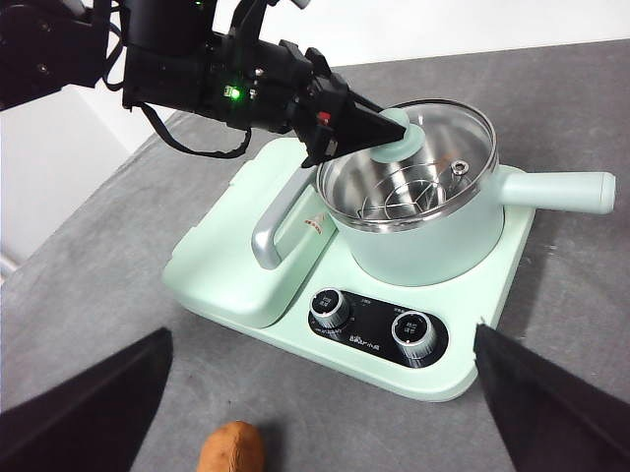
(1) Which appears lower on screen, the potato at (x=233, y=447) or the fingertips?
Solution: the potato at (x=233, y=447)
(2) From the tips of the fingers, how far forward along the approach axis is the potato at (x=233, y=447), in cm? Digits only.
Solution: 17.8
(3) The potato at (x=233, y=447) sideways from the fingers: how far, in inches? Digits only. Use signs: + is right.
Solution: -2.9
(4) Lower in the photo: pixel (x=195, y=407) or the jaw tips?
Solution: pixel (x=195, y=407)
